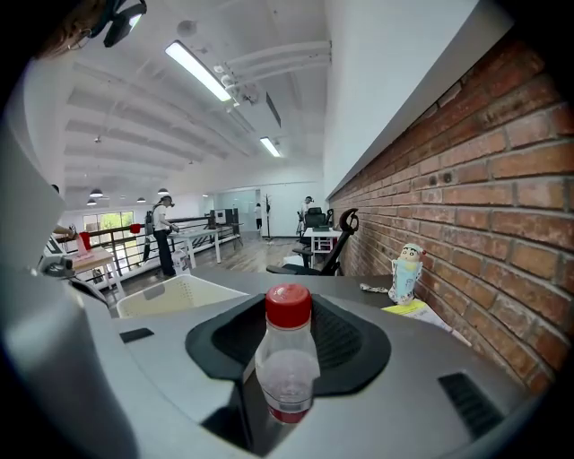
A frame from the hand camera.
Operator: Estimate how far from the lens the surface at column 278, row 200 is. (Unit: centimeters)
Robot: 526.3
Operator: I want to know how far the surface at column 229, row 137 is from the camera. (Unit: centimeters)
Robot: 352.5
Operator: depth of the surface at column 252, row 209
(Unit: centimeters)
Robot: 548.9
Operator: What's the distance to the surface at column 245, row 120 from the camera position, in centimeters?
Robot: 209.5
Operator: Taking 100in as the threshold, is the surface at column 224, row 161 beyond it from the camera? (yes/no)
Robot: Yes
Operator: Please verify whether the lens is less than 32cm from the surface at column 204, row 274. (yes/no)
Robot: No
